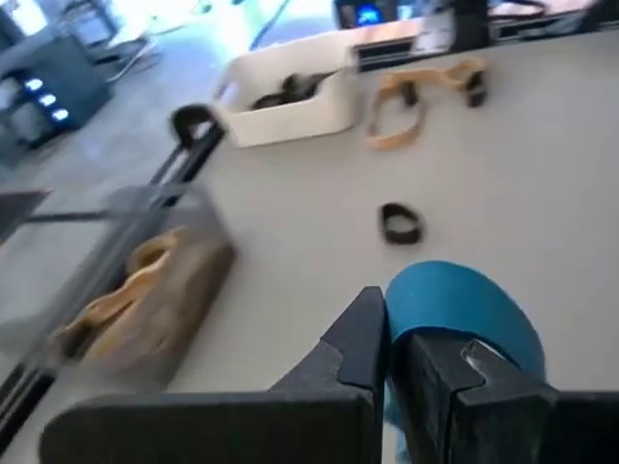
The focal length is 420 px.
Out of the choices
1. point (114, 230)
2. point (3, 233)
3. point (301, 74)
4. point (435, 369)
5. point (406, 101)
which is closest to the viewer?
point (435, 369)

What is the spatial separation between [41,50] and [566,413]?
11.940ft

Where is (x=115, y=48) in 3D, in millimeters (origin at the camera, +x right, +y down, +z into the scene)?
(-1665, -1587, 3756)

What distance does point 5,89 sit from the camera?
2966mm

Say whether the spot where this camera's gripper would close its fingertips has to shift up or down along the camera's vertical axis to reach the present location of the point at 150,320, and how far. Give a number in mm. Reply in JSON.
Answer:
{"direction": "down", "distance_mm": 54}

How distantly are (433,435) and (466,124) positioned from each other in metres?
0.475

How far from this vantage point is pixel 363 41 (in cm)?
70.1

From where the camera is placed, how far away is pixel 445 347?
0.230ft

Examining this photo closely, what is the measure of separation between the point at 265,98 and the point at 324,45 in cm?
12.2

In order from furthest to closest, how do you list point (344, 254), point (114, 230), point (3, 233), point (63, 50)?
point (63, 50)
point (3, 233)
point (114, 230)
point (344, 254)

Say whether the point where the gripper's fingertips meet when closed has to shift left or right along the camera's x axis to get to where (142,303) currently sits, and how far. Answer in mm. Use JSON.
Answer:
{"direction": "left", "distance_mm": 155}

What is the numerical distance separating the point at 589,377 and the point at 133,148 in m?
2.826

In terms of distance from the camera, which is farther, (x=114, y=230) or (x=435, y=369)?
(x=114, y=230)

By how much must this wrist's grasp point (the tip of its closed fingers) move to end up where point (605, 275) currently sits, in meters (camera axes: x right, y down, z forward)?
(0.210, 0.013, 0.195)

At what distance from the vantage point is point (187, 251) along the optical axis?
39.7 centimetres

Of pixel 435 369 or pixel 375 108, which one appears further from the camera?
pixel 375 108

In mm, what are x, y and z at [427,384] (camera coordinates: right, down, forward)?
(20, 26, 69)

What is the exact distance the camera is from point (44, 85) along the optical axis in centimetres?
295.2

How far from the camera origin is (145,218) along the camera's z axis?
0.502 meters

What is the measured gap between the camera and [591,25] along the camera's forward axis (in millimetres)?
498

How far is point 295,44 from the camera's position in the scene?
0.611 metres

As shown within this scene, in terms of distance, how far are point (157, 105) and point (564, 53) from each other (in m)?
2.952

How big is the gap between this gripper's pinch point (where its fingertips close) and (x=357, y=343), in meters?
0.037

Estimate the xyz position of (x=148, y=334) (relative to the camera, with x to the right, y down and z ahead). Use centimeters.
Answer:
(-13.3, 8.6, 35.9)

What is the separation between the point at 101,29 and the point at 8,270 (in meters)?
2.587

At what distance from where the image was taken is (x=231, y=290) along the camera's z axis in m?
0.427

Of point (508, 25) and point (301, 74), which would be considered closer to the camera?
point (508, 25)
